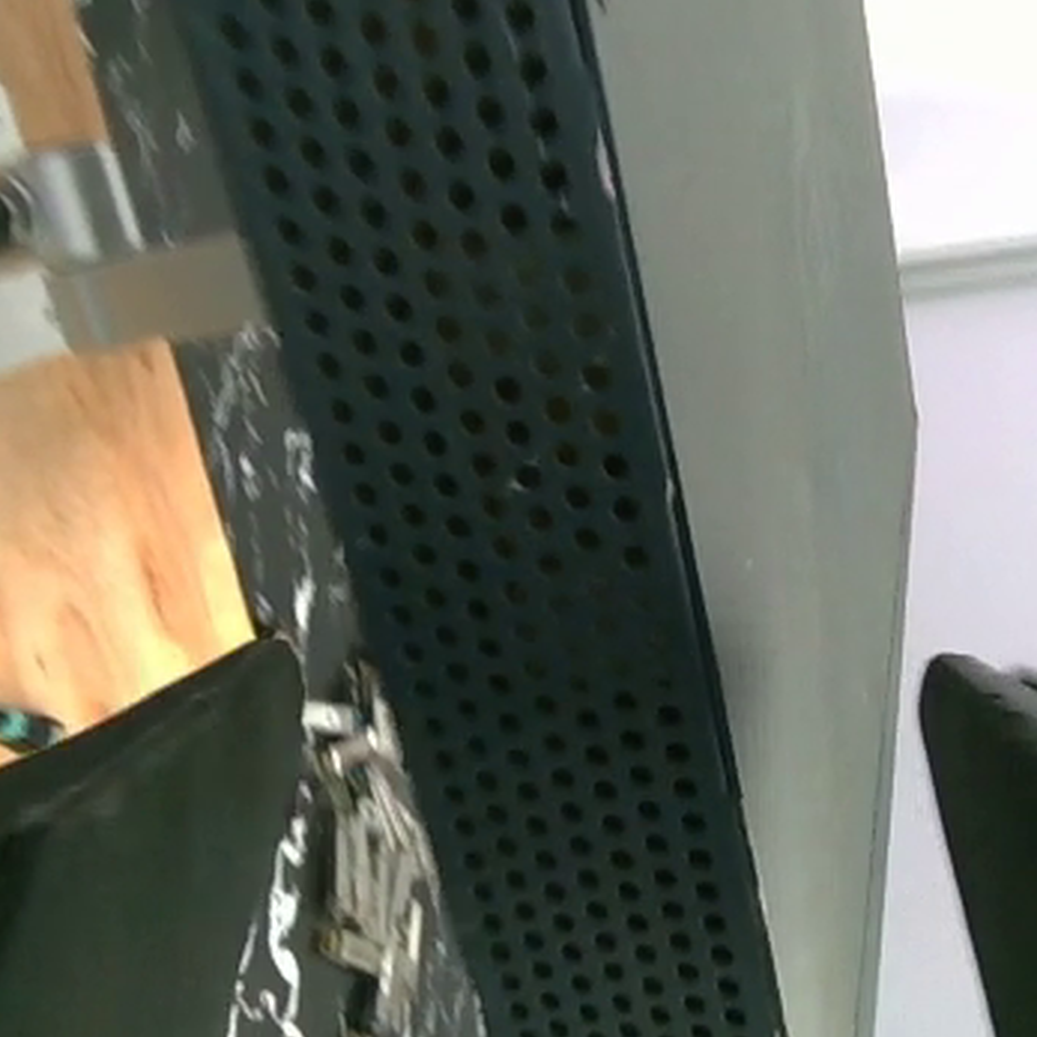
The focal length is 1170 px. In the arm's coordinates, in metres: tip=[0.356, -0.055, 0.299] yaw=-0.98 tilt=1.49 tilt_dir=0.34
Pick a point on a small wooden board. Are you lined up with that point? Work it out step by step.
Small wooden board: at (16, 533)
Where the gripper would land if lowered vertically: (608, 672)
Error right in the picture ~ 0.164 m, ignoring height (the point only appears left of the landing spot because of the viewpoint)
Error up in the picture ~ 0.125 m
Picture right, in the arm's axes = (cos(yaw), sin(yaw)) = (cos(-0.98), sin(-0.98)) = (0.557, -0.830)
Picture up, in the arm's axes = (-sin(yaw), cos(yaw)) = (0.830, 0.557)
Move = error right * picture right + error up * picture up = 0.164 * (0.557, -0.830) + 0.125 * (0.830, 0.557) = (0.195, -0.066) m
Target = tip + move = (0.356, -0.055) + (0.195, -0.066) = (0.551, -0.121) m
Length of the move = sqrt(0.195**2 + (-0.066)**2) = 0.206 m
Lined up (within 0.02 m)? 0.206 >= 0.02, so no
